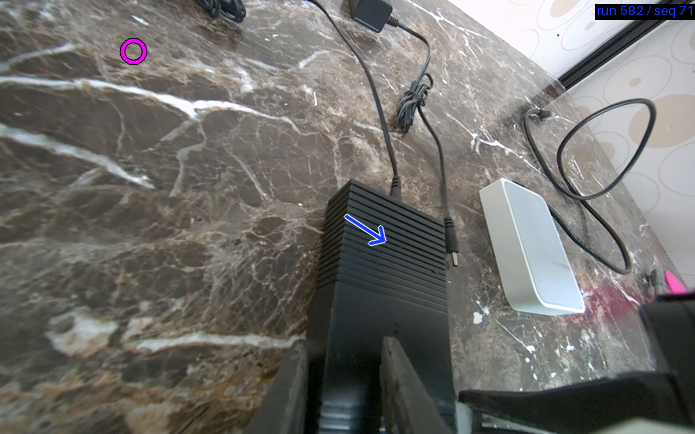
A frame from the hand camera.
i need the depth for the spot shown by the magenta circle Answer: 126mm
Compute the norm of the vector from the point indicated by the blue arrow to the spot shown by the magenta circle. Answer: 158mm
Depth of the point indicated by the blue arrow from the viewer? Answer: 117mm
